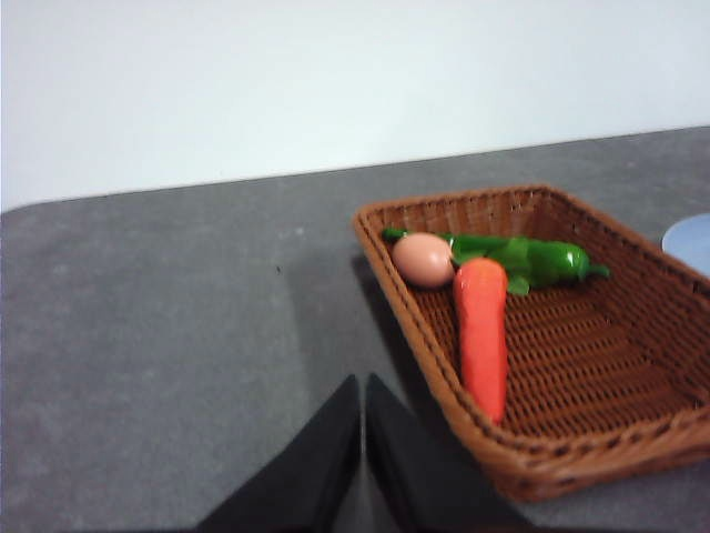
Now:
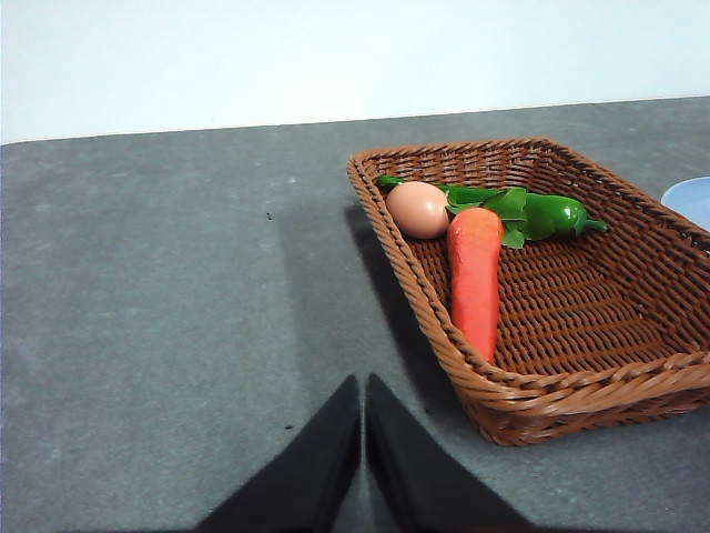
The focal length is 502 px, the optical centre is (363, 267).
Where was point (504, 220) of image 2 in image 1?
[507, 269]
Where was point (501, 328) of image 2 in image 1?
[511, 379]
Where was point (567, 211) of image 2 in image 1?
[569, 258]
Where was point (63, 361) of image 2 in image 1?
[83, 428]
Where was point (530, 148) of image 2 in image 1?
[531, 194]
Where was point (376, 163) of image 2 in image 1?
[381, 216]
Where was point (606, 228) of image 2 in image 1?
[609, 273]
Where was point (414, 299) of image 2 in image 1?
[422, 360]
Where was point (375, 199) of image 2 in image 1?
[380, 254]
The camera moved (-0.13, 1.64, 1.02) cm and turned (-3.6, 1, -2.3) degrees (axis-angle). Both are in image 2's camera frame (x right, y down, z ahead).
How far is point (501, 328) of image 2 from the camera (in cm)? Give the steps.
Same point in image 1: (511, 379)
Lens distortion: small
Without the rotation = (511, 379) rotated by (3.6, -1, 2.3) degrees = (496, 351)
Shift in y = 351 - 328 = 23 px
Pixels from centre = 351 - 267 = 84 px
Depth = (focal length * move down - pixels from centre * move ahead) / shift = (502 * 1.64 - 84 * 1.02) / 23 = (823.28 - 85.68) / 23 = 737.6 / 23 = 32.1 cm
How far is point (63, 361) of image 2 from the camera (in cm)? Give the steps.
Same point in image 1: (83, 428)
Lens distortion: small
Without the rotation = (83, 428) rotated by (3.6, -1, 2.3) degrees = (71, 384)
Shift in y = 384 - 361 = 23 px
Pixels from centre = 384 - 267 = 117 px
Depth = (focal length * move down - pixels from centre * move ahead) / shift = (502 * 1.64 - 117 * 1.02) / 23 = (823.28 - 119.34) / 23 = 703.94 / 23 = 30.6 cm
